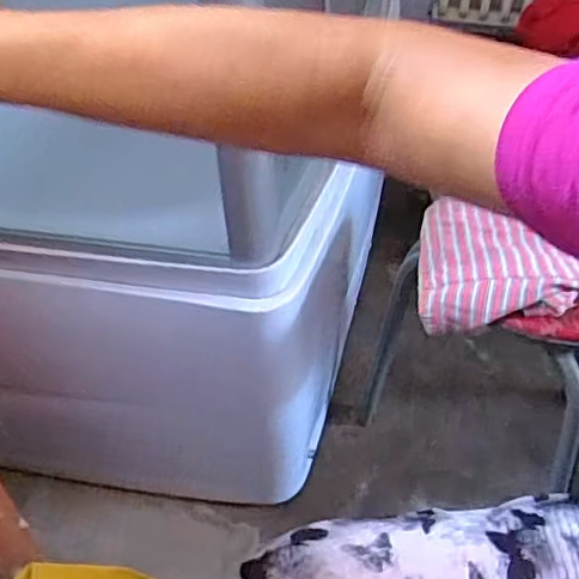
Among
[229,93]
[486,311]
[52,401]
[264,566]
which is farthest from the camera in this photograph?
[52,401]

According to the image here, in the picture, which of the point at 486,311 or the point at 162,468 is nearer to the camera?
the point at 486,311

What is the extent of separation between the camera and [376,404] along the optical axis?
115.4cm

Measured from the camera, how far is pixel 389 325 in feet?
3.98

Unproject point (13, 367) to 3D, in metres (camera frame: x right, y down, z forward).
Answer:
(-0.347, 0.099, 0.917)

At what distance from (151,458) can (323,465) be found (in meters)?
0.26

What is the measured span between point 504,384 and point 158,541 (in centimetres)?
59.8

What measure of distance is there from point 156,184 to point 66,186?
0.335 feet

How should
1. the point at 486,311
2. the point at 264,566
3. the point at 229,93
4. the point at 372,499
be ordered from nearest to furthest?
the point at 229,93 < the point at 264,566 < the point at 486,311 < the point at 372,499

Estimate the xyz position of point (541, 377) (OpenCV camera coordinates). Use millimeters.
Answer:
(422, 148, 1152)

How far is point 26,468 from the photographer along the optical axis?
1059 mm

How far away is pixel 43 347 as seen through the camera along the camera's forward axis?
2.902ft

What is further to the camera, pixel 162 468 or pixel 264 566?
pixel 162 468

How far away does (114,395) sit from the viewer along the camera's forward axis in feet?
3.02

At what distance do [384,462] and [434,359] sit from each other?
0.21 meters

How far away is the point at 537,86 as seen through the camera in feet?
1.00

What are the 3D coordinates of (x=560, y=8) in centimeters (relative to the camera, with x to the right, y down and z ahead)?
(55.2, -57.2, 140.1)

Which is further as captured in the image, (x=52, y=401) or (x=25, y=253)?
(x=52, y=401)

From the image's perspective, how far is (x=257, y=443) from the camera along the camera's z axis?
0.97 meters

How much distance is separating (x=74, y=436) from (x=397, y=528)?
57.8 centimetres

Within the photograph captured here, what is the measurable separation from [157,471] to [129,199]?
0.40 metres

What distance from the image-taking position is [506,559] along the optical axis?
517 millimetres

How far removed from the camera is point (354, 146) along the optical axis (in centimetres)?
40.1
